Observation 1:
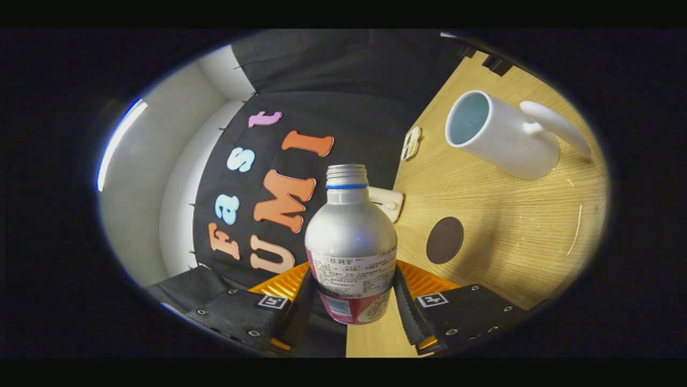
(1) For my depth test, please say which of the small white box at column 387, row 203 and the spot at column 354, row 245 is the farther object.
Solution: The small white box at column 387, row 203
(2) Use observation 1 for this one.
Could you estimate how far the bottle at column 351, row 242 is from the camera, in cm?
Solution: 9.6 centimeters
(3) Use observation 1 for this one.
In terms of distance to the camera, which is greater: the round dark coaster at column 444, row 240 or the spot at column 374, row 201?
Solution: The spot at column 374, row 201
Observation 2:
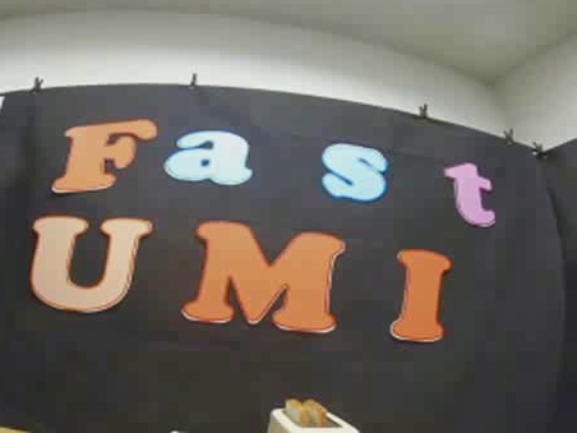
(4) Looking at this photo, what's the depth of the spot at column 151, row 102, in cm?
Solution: 120.0 centimeters
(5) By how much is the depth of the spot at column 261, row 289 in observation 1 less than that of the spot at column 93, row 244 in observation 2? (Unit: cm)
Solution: 88.5 centimeters
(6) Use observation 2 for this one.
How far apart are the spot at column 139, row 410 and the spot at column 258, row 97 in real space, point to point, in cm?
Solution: 108.1 centimeters
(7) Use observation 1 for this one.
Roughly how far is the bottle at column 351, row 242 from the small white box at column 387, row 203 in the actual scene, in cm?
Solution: 49.5 centimeters
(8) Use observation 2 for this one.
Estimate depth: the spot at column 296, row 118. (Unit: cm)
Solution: 126.2 centimeters
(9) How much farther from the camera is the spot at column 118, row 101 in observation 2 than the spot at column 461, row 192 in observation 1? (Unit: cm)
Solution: 92.0 centimeters
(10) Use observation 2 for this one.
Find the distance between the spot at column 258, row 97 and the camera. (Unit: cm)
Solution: 127.9 centimeters
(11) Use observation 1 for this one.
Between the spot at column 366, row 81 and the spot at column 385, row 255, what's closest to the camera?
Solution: The spot at column 385, row 255
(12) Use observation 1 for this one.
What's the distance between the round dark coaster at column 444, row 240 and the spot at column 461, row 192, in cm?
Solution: 10.4 centimeters
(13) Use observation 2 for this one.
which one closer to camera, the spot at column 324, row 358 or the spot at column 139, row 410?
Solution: The spot at column 139, row 410
